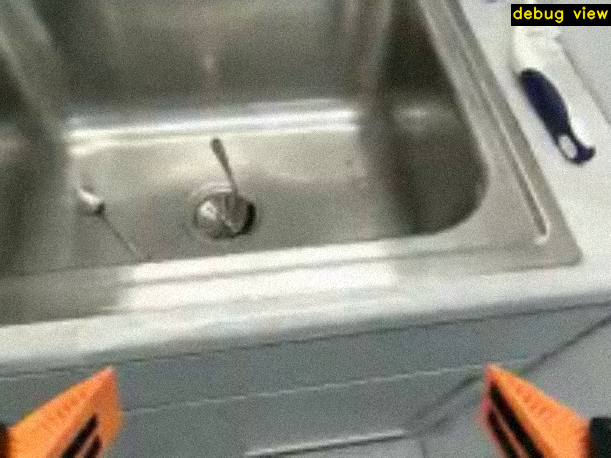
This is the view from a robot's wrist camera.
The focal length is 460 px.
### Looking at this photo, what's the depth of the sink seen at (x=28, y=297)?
around 35.4 centimetres

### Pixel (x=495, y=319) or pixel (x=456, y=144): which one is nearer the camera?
pixel (x=495, y=319)

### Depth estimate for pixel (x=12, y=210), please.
around 52.0 centimetres

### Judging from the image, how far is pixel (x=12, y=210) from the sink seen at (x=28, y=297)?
around 21.5 centimetres

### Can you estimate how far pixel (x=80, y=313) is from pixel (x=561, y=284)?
around 38.4 centimetres

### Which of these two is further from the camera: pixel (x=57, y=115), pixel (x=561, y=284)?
pixel (x=57, y=115)

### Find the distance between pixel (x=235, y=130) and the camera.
around 72.8 centimetres

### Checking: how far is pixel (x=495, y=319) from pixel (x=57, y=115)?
around 59.8 centimetres

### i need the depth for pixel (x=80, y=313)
around 34.9 centimetres

